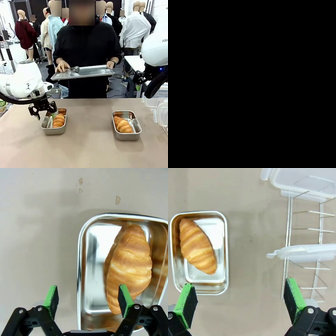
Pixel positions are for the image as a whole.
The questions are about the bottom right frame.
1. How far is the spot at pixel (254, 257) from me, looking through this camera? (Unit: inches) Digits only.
15.3
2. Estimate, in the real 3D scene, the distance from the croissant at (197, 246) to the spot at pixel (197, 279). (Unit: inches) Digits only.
4.0
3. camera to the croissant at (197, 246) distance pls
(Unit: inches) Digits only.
12.9
